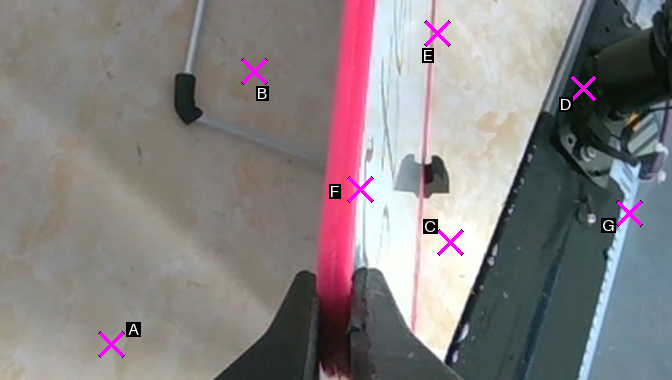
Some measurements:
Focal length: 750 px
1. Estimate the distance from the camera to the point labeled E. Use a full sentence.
The depth of the point labeled E is 53.3 centimetres.
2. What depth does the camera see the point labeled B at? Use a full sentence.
The z-distance from the camera to the point labeled B is 41.9 centimetres.
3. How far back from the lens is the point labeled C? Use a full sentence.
The point labeled C sits 49.7 centimetres from the camera.
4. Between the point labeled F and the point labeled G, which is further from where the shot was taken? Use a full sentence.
Between the point labeled G and the point labeled F, the greater distance from the camera belongs to the point labeled G.
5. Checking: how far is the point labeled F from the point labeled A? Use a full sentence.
The straight-line distance between the point labeled F and the point labeled A is 23.6 centimetres.
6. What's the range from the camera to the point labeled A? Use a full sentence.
The camera sees the point labeled A at a depth of 33.9 centimetres.
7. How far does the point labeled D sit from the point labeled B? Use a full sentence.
As the crow flies, the point labeled B to the point labeled D is 32.7 centimetres.
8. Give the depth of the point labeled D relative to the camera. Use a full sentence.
The point labeled D appears at a camera distance of 62.5 centimetres.
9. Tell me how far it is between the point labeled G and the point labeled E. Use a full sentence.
Going straight from the point labeled G to the point labeled E covers 25.1 centimetres.
